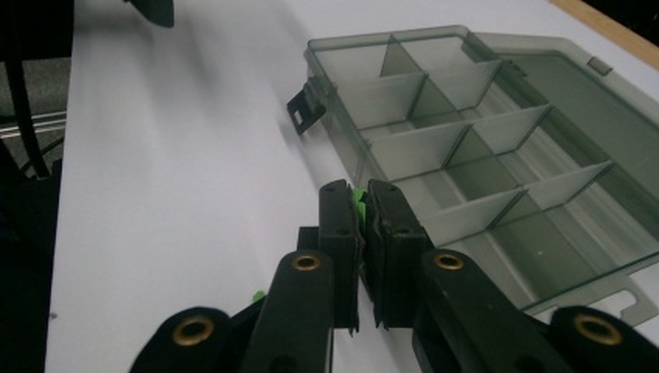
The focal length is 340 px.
Prompt: How far away from the viewer does the spot at (143, 162) sit, in centimeters? A rough figure will do.
Response: 21 centimetres

Prompt: Of the spot at (108, 252) and the spot at (476, 285), which has the smaller depth?
Response: the spot at (476, 285)

Prompt: So is the spot at (347, 44) further from the camera than 20 centimetres, would you say? Reply YES or NO.
Response: YES

